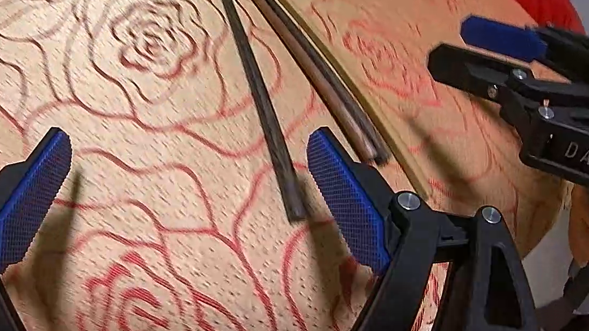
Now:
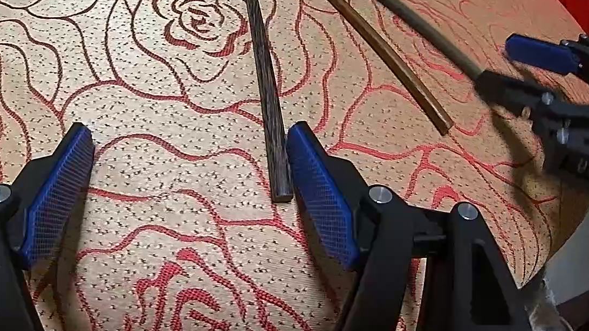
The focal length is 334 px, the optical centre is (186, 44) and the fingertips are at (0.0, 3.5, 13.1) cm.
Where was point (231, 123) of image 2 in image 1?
[175, 141]
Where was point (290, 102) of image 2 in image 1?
[232, 122]
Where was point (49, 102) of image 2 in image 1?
[14, 119]
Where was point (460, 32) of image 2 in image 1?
[414, 51]
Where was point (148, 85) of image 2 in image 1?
[101, 105]
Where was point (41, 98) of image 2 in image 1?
[7, 115]
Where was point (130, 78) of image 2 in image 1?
[86, 98]
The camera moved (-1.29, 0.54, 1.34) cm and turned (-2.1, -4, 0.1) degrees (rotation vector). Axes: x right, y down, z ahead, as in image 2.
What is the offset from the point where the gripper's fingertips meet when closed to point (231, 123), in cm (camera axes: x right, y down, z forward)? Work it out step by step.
Match in image 1: (175, 141)
Lens distortion: small
With the camera's turn undone = (175, 141) rotated by (2.1, 4, -0.1) degrees = (198, 128)
Parallax in x = 198 - 231 = -33 px
Pixels from centre = 198 - 186 = 12 px
Depth = (focal length * move right - pixels from centre * move ahead) / parallax = (334 * (-1.29) - 12 * 1.34) / (-33) = (-430.86 - 16.08) / (-33) = -446.94 / (-33) = 13.5 cm
Right of the camera = (x - centre x) * depth / focal length = (231 - 186) * 13.5 / 334 = 1.8 cm
Down from the camera = (y - centre y) * depth / focal length = (123 - 44) * 13.5 / 334 = 3.2 cm
Offset = (right, down, depth) - fingertips = (1.8, 3.2, 13.5) - (0.0, 3.5, 13.1) = (1.8, -0.3, 0.4) cm
If I closed now, would that point be between the fingertips? yes
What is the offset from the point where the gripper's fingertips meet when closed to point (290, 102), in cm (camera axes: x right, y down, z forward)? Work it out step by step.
Match in image 1: (232, 122)
Lens distortion: too large to triangulate
Estimated depth ~ 13.6 cm
Right of the camera ~ 4.4 cm
Down from the camera ~ 2.5 cm
Offset = (right, down, depth) - fingertips = (4.4, 2.5, 13.6) - (0.0, 3.5, 13.1) = (4.4, -1.0, 0.5) cm
If I closed now, would that point be between the fingertips? maybe
